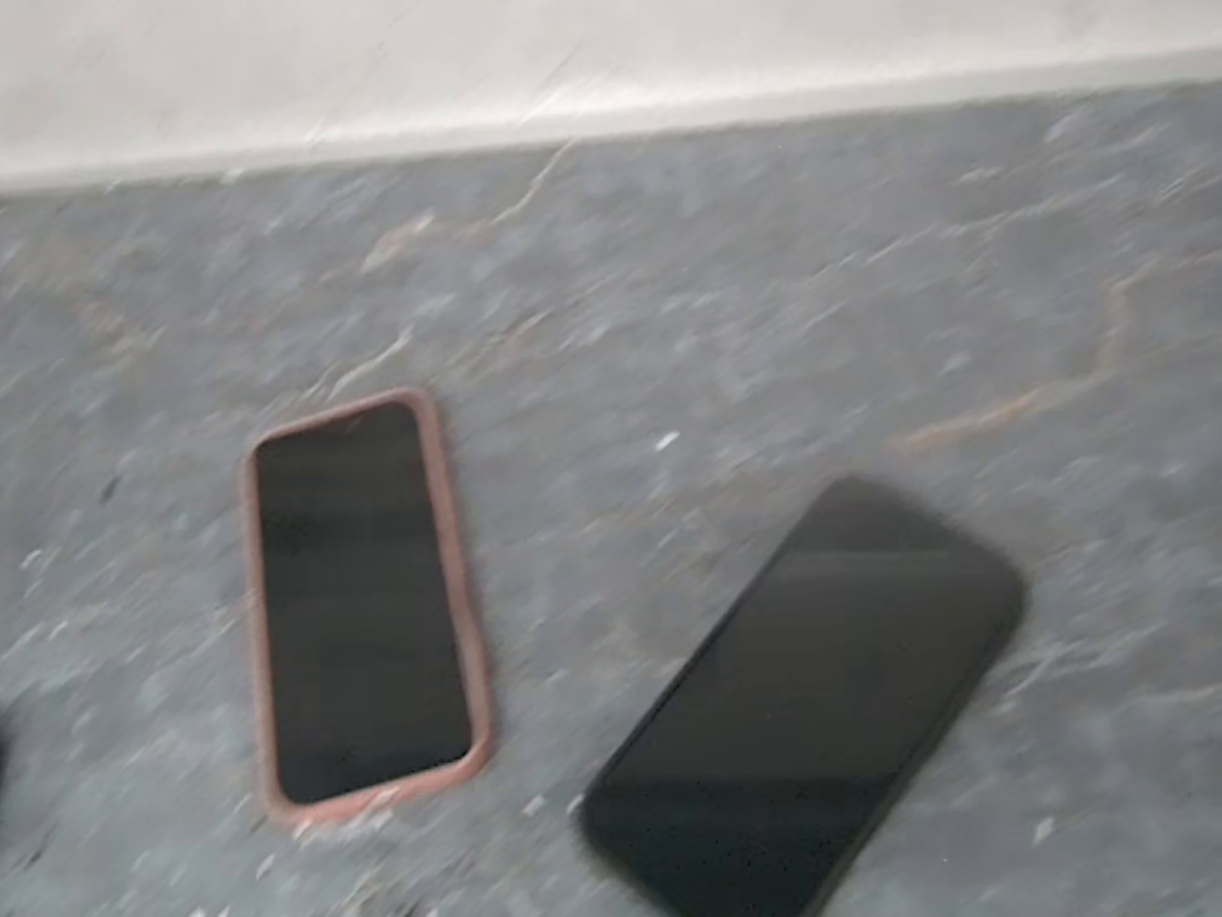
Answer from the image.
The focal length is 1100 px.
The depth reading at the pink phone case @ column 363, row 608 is 38.5 cm.
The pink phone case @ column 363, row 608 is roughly 7.8 cm across.
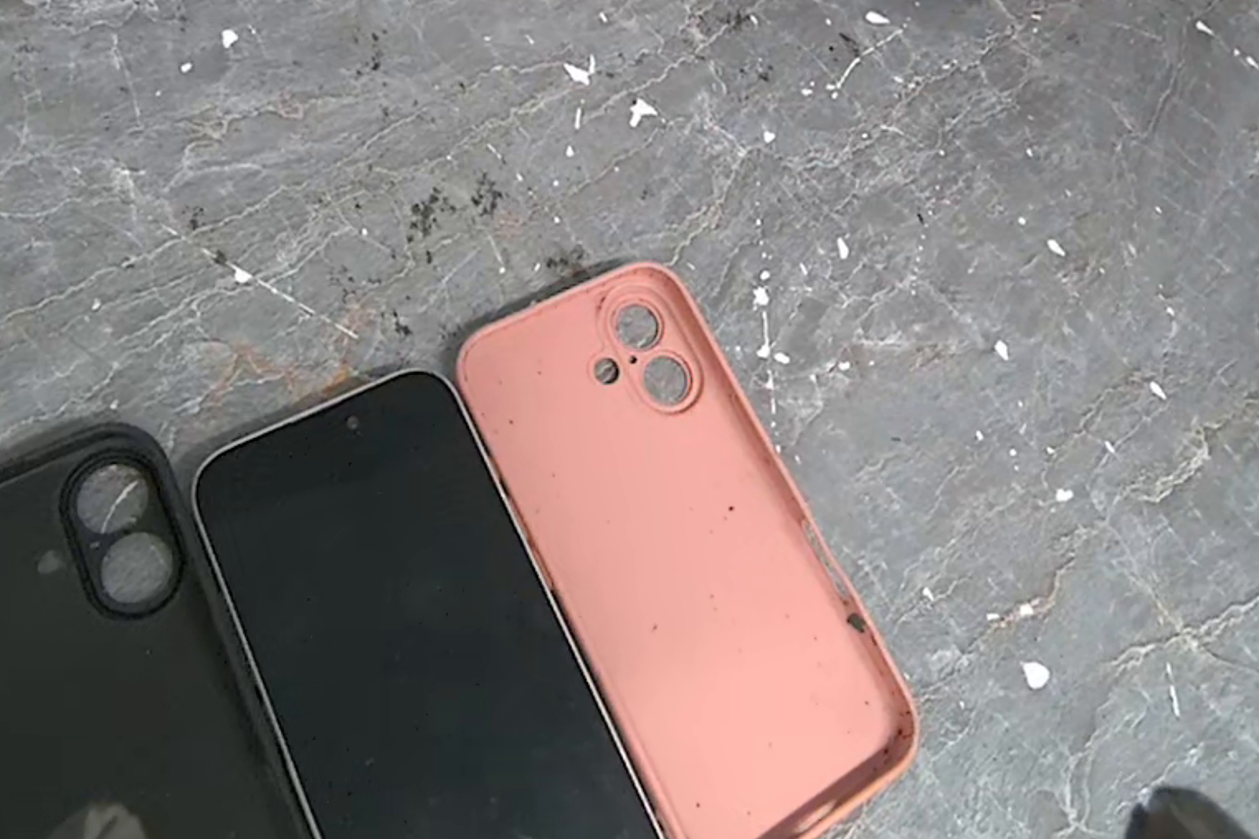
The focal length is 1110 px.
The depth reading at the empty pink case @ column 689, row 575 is 30.5 cm.
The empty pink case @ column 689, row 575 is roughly 7.5 cm across.
